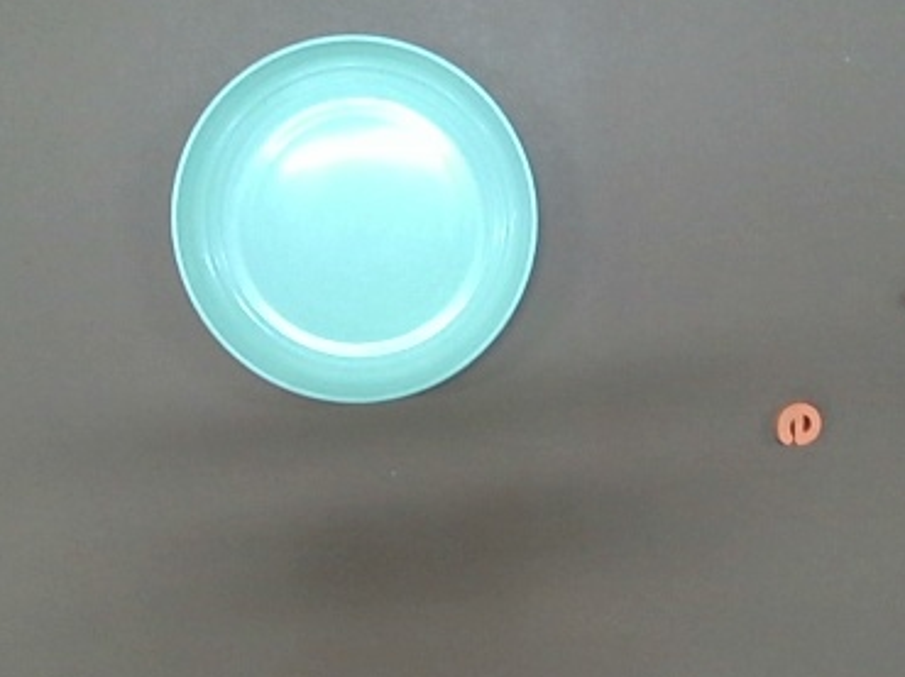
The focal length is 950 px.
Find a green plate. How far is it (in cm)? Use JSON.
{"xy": [353, 206], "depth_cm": 53.2}
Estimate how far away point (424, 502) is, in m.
0.561
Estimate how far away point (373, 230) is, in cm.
53.4
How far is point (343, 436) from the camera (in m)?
0.555
